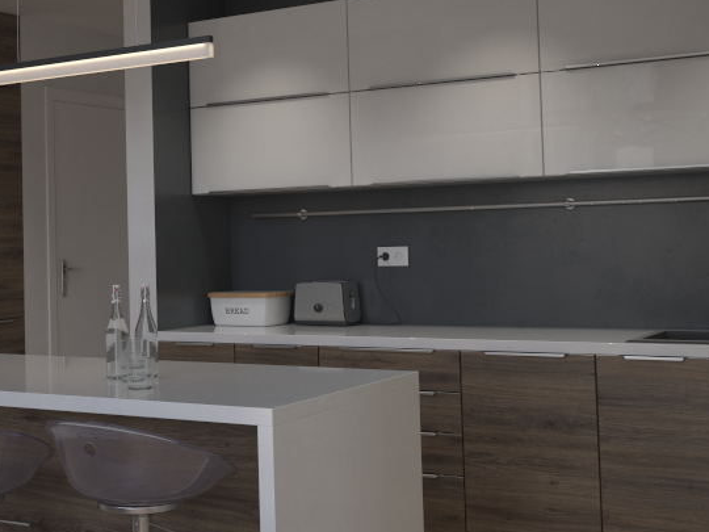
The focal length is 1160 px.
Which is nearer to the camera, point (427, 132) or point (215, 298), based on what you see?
point (427, 132)

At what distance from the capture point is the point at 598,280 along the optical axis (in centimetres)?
477

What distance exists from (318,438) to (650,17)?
229cm

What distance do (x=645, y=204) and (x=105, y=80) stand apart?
3.48m

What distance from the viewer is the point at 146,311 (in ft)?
10.8

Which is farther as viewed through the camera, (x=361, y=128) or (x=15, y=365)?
(x=361, y=128)

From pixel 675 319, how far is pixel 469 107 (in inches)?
44.7

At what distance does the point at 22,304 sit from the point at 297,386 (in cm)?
353

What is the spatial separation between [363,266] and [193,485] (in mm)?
2652

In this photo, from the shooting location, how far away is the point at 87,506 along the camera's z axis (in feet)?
10.5

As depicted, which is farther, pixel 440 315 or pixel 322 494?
pixel 440 315

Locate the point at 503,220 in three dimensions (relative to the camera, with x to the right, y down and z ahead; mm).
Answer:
(618, -195, 4938)

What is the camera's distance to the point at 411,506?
3.32 meters

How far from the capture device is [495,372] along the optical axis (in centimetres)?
434

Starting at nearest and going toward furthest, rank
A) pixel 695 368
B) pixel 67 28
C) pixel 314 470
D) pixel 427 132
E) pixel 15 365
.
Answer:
pixel 314 470, pixel 15 365, pixel 695 368, pixel 427 132, pixel 67 28

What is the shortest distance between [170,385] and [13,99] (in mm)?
3496

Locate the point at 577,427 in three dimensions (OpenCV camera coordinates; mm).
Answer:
(770, 559, 4210)

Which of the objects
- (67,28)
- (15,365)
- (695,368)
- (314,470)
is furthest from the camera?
(67,28)

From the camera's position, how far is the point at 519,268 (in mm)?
4915

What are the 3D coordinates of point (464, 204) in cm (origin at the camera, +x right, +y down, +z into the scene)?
(46, -27, 501)

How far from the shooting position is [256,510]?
2936 millimetres

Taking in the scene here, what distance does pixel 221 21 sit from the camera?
518cm

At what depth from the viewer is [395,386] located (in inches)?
128
